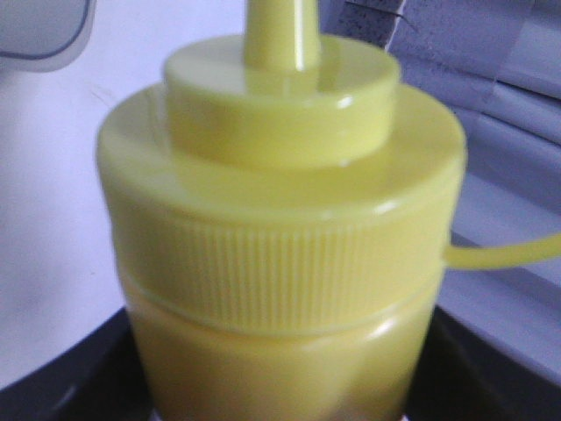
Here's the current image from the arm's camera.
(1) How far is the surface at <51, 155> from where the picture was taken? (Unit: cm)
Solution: Approximately 21.6cm.
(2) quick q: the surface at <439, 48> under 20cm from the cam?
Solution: No.
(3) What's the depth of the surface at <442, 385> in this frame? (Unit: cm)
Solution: Approximately 7.9cm.
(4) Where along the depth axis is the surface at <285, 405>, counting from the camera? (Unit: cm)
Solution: Approximately 6.9cm.
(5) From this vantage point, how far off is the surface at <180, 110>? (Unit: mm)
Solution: Approximately 65mm.
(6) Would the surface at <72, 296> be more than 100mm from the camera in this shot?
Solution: Yes.
